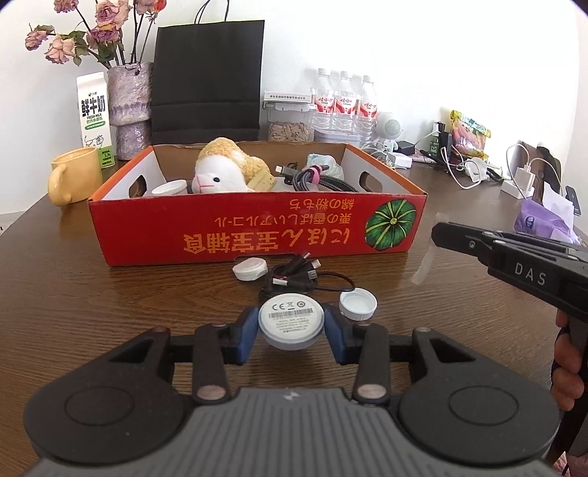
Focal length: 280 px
The camera is separated from the bench near [111, 305] by nineteen centimetres.
The round white puck near [291, 320] appears at a camera distance of thirteen centimetres.
Measured from the camera, the spot at pixel [195, 67] is forty-nine centimetres away.
As far as I can tell, the spot at pixel [305, 381] is sixteen centimetres from the camera.
The camera sees the spot at pixel [139, 218] at a depth of twenty-one centimetres.
Of the spot at pixel [477, 53] and the spot at pixel [126, 310], the one in front from the camera's view is the spot at pixel [126, 310].
The image puts the spot at pixel [474, 72] at a depth of sixty-five centimetres.
From where the picture was taken, the spot at pixel [124, 96] is about forty-seven centimetres away.
